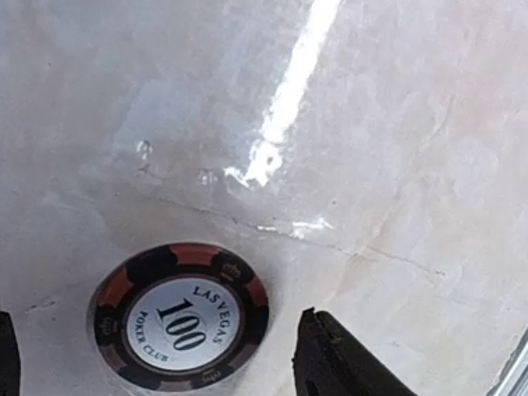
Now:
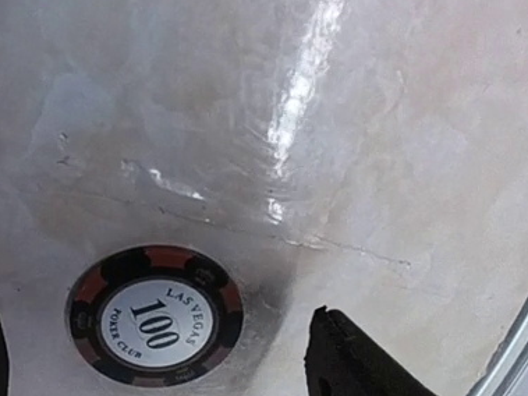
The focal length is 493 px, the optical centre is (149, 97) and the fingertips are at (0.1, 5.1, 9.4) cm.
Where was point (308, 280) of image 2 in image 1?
[359, 288]
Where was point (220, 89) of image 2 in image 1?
[297, 104]
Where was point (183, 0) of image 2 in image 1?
[270, 16]
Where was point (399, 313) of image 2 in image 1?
[432, 320]
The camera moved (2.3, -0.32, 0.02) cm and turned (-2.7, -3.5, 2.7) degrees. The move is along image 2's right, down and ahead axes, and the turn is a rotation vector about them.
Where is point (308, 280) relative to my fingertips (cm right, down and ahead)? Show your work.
Match in image 1: (359, 288)
Lens distortion: too large to triangulate
Depth by eye ≈ 10.7 cm
Right of the camera ≈ 3.8 cm
Down from the camera ≈ 4.3 cm
From the fingertips = (right, down, depth) - fingertips = (3.8, 4.3, 10.7) - (0.1, 5.1, 9.4) = (3.7, -0.8, 1.3) cm
Would the fingertips close on that exact spot? maybe
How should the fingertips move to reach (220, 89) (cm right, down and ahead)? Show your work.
Match in image 1: (297, 104)
Lens distortion: small
Corrected for the turn = (297, 104) rotated by (2.7, 3.5, -2.7) degrees = (330, 73)
Shift in x = 330 - 220 = 110 px
Pixels from centre = 330 - 149 = 181 px
Depth = (focal length * move right - pixels from centre * move ahead) / shift = (493 * 2.3 - 181 * 0.02) / 110 = (1133.9 - 3.62) / 110 = 1130.28 / 110 = 10.3 cm
Right of the camera = (x - centre x) * depth / focal length = (220 - 149) * 10.3 / 493 = 1.5 cm
Down from the camera = (y - centre y) * depth / focal length = (89 - 97) * 10.3 / 493 = -0.2 cm
From the fingertips = (right, down, depth) - fingertips = (1.5, -0.2, 10.3) - (0.1, 5.1, 9.4) = (1.4, -5.3, 0.9) cm
Would the fingertips close on that exact spot? no
